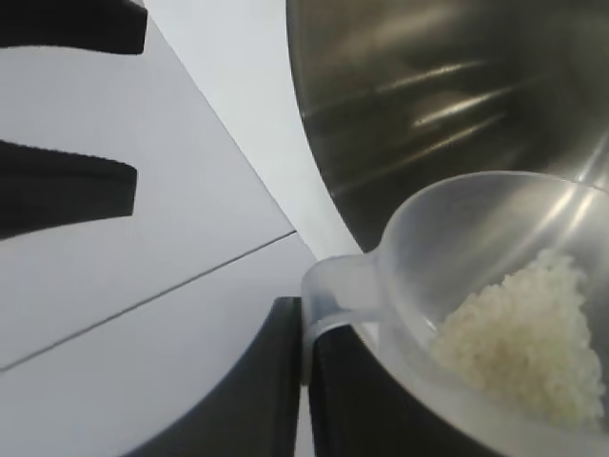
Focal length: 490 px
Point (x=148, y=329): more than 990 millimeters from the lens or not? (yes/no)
no
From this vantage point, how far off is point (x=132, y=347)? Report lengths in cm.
39.9
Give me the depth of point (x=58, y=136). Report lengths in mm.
497
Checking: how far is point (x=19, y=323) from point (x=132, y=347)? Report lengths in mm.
93
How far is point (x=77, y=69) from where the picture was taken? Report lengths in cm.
55.2
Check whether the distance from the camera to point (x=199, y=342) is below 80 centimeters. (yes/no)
yes
